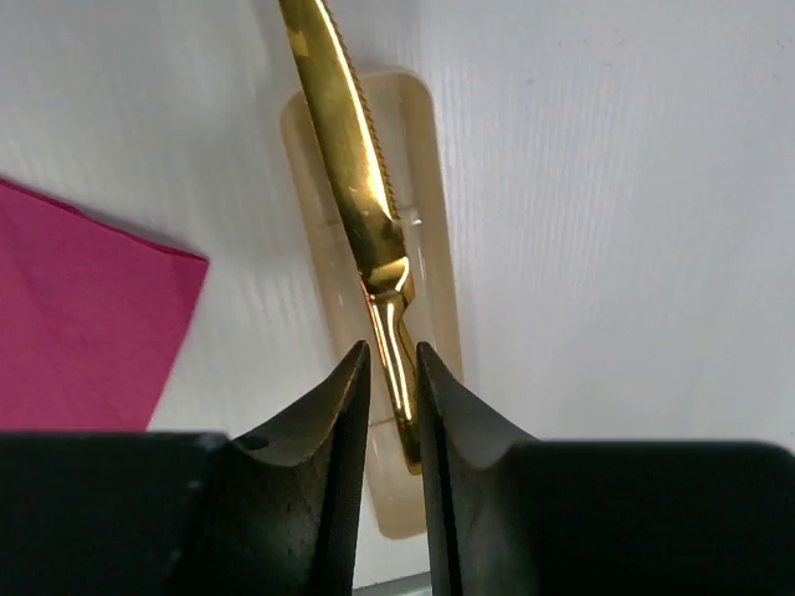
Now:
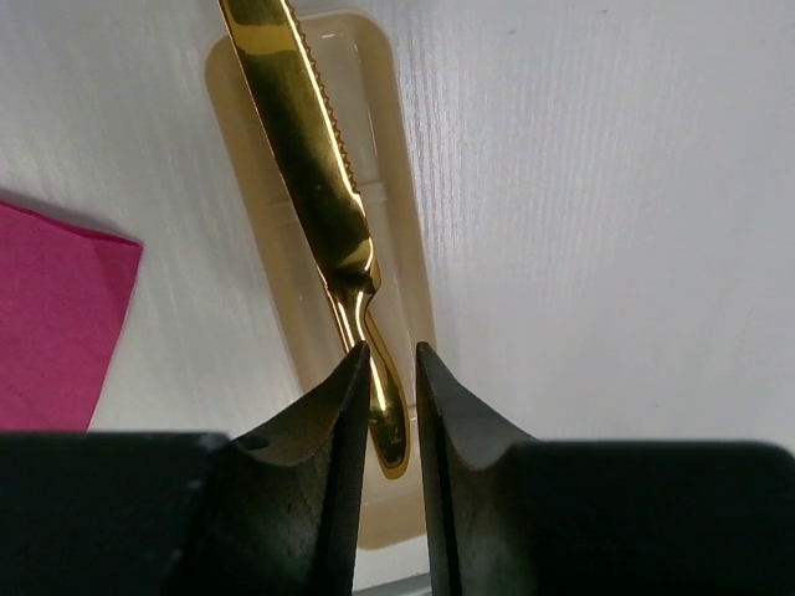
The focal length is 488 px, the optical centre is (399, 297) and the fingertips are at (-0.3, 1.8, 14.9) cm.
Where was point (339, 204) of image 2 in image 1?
[385, 227]
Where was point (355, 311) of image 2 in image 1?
[388, 321]
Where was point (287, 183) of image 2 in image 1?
[339, 207]
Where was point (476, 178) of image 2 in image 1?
[496, 204]
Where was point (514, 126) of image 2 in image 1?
[531, 160]
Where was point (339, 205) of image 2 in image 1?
[385, 228]
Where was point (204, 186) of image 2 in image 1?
[266, 211]
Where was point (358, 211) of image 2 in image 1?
[397, 232]
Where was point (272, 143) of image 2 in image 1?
[329, 174]
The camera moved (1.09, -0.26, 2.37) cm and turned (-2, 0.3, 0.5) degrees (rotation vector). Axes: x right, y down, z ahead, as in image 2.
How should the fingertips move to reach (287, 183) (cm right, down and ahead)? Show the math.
Match in image 1: (339, 207)
Lens distortion: small
With the camera's turn undone = (339, 207) rotated by (2, -0.3, -0.5) degrees = (335, 190)
Disparity in x = 335 − 287 = 48 px
Pixels from centre = 335 − 399 = -64 px
Depth = (focal length × move right − pixels from centre × move ahead) / disparity = (488 × 1.09 − (-64) × 2.37) / 48 = (531.92 − (-151.68)) / 48 = 683.6 / 48 = 14.2 cm
Right of the camera = (x − centre x) × depth / focal length = (287 − 399) × 14.2 / 488 = -3.3 cm
Down from the camera = (y − centre y) × depth / focal length = (183 − 297) × 14.2 / 488 = -3.3 cm
Offset = (right, down, depth) − fingertips = (-3.3, -3.3, 14.2) − (-0.3, 1.8, 14.9) = (-3.0, -5.1, -0.7) cm
Between the fingers? no
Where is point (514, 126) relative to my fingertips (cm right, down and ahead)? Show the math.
Match in image 1: (531, 160)
Lens distortion: small
With the camera's turn undone = (531, 160) rotated by (2, -0.3, -0.5) degrees = (528, 140)
Disparity in x = 528 − 514 = 14 px
Pixels from centre = 528 − 399 = 129 px
Depth = (focal length × move right − pixels from centre × move ahead) / disparity = (488 × 1.09 − 129 × 2.37) / 14 = (531.92 − 305.73) / 14 = 226.19 / 14 = 16.2 cm
Right of the camera = (x − centre x) × depth / focal length = (514 − 399) × 16.2 / 488 = 3.8 cm
Down from the camera = (y − centre y) × depth / focal length = (126 − 297) × 16.2 / 488 = -5.7 cm
Offset = (right, down, depth) − fingertips = (3.8, -5.7, 16.2) − (-0.3, 1.8, 14.9) = (4.1, -7.5, 1.3) cm
Between the fingers? no
